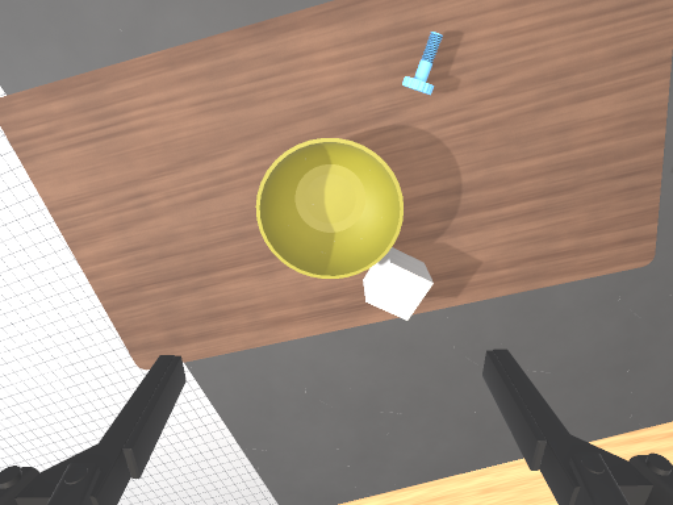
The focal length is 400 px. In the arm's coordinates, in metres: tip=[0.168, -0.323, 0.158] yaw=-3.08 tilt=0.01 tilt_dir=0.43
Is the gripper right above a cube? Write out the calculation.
Cube: pixel (397, 283)
Where the gripper would land: (335, 185)
Gap right in the image ≈ 0.053 m
Gap up in the image ≈ -0.076 m
Image right, in the arm's axes = (cos(yaw), sin(yaw)) = (cos(-3.08), sin(-3.08)) = (-0.998, -0.062)
Image up, in the arm's axes = (-sin(yaw), cos(yaw)) = (0.062, -0.998)
Move = gap right * image right + gap up * image up = 0.053 * (-0.998, -0.062) + (-0.076) * (0.062, -0.998) = (-0.058, 0.073) m
Goal = tip + move = (0.168, -0.323) + (-0.058, 0.073) = (0.110, -0.250) m
Length of the move = sqrt((-0.058)^2 + 0.073^2) = 0.093 m
Lined up (within 0.02 m)? 0.093 >= 0.02, so no
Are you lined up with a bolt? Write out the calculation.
Bolt: pixel (425, 66)
Where the gripper would land: (335, 185)
Gap right in the image ≈ 0.069 m
Gap up in the image ≈ 0.094 m
Image right, in the arm's axes = (cos(yaw), sin(yaw)) = (cos(-3.08), sin(-3.08)) = (-0.998, -0.062)
Image up, in the arm's axes = (-sin(yaw), cos(yaw)) = (0.062, -0.998)
Move = gap right * image right + gap up * image up = 0.069 * (-0.998, -0.062) + 0.094 * (0.062, -0.998) = (-0.063, -0.098) m
Goal = tip + move = (0.168, -0.323) + (-0.063, -0.098) = (0.105, -0.421) m
Length of the move = sqrt((-0.063)^2 + (-0.098)^2) = 0.117 m
Lined up (within 0.02 m)? 0.117 >= 0.02, so no
